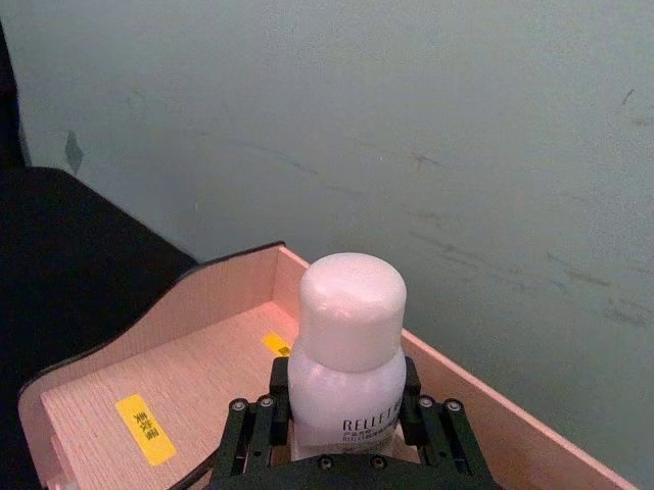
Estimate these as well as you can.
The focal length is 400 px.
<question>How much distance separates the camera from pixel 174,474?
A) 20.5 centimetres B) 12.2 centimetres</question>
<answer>A)</answer>
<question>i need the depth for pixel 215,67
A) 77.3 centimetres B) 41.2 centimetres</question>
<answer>B)</answer>
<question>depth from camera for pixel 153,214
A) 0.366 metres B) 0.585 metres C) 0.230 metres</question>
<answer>B)</answer>
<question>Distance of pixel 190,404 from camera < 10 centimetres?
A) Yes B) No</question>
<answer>B)</answer>
